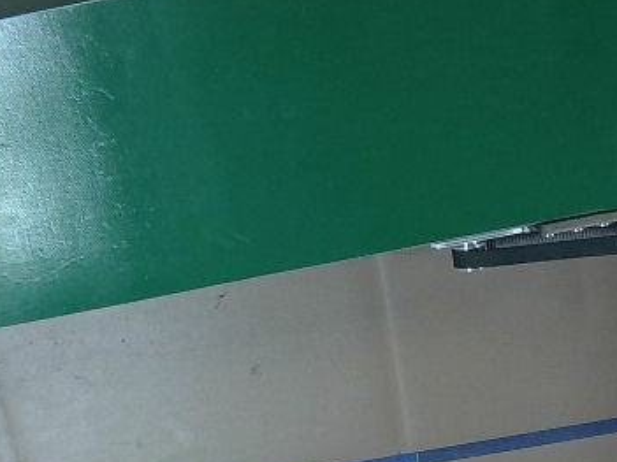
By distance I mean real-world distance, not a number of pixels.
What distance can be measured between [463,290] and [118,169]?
220 millimetres

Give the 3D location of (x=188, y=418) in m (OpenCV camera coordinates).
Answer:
(-0.075, 0.119, 0.516)

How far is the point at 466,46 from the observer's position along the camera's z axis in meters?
0.392

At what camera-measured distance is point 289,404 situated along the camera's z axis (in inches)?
20.24

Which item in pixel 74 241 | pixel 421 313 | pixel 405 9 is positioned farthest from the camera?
pixel 421 313

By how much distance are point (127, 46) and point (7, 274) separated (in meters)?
0.132

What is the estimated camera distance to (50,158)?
0.404 m

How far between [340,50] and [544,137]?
0.110 m

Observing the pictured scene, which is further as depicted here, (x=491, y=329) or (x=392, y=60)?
(x=491, y=329)

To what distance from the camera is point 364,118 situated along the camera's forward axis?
0.399m

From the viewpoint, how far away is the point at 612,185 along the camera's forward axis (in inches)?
15.98

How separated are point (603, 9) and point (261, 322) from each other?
0.262 metres

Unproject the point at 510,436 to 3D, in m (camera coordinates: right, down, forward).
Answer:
(0.130, 0.132, 0.519)

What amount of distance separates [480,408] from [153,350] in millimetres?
209

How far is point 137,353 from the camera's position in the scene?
50.6cm

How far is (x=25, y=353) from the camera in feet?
1.659

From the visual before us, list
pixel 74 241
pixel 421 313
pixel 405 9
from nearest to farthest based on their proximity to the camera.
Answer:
pixel 405 9 → pixel 74 241 → pixel 421 313

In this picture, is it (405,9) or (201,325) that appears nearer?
(405,9)

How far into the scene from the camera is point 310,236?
0.412m

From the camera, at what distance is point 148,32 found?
1.278 ft

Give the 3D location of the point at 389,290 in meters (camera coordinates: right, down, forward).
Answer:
(0.049, 0.037, 0.496)

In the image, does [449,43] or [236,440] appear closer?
[449,43]

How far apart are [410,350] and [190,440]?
15.1cm
